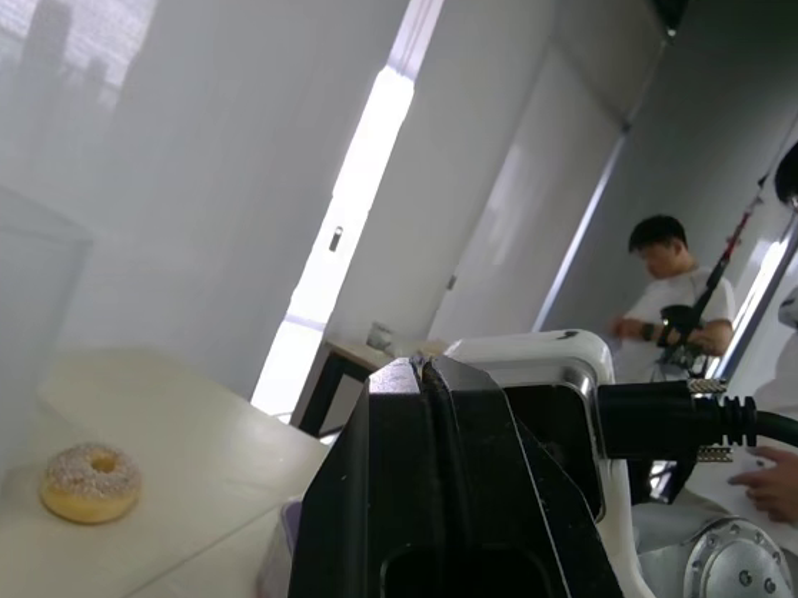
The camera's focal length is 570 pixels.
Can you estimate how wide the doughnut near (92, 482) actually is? I'd estimate 3.0 in.
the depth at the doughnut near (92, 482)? That's 17.5 in.
